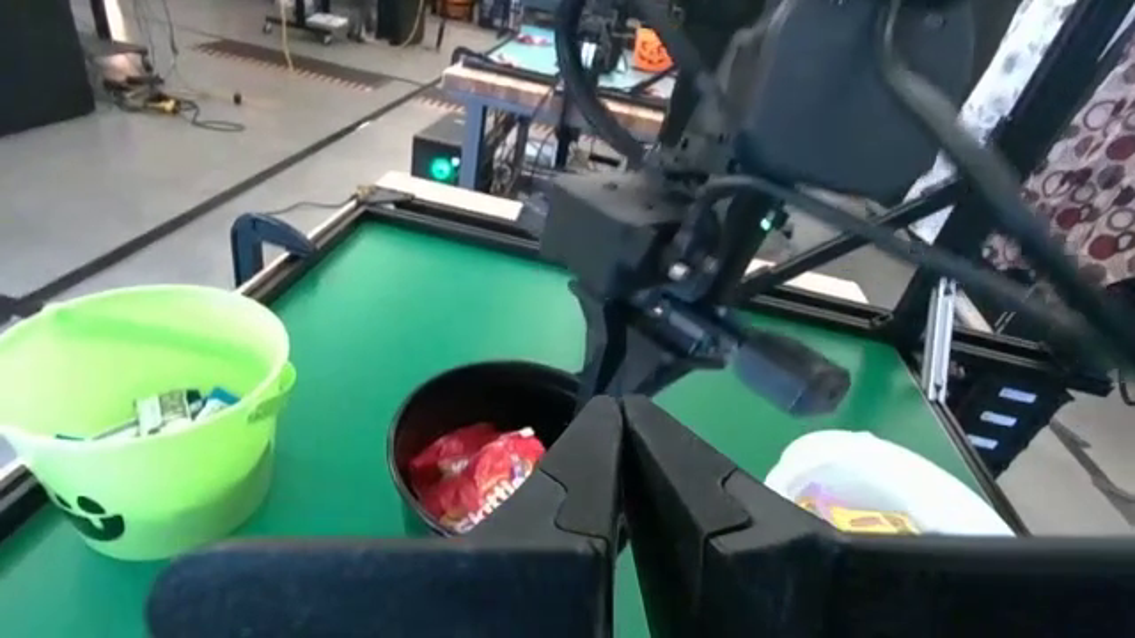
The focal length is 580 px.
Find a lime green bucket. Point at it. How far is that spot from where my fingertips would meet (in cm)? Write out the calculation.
Where the fingertips would meet: at (624, 424), depth ≈ 11.0 cm
Lime green bucket: at (155, 493), depth ≈ 30.4 cm
Forward = object depth − fingertip depth = 30.4 − 11.0 = 19.4 cm
Right of the fingertips ≈ -23.2 cm
Down from the fingertips ≈ 7.2 cm
Distance = √(forward² + right² + down²) = √(19.4² + (-23.2)² + 7.2²) = 31.1 cm
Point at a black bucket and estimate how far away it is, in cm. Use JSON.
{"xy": [515, 396], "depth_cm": 38.3}
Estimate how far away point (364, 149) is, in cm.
340.1
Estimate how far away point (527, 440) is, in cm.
35.4
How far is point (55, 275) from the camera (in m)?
1.931
